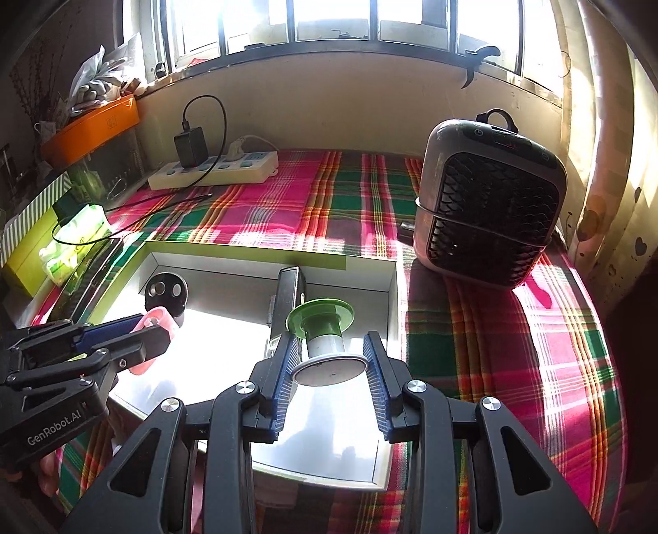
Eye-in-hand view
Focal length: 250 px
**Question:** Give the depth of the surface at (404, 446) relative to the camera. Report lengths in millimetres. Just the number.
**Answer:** 121

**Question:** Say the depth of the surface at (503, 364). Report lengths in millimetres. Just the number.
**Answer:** 150

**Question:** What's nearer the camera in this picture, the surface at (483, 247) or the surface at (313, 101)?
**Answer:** surface at (483, 247)

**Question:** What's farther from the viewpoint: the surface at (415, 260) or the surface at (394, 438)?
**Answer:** surface at (415, 260)

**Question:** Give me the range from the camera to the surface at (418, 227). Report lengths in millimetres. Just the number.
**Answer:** 198

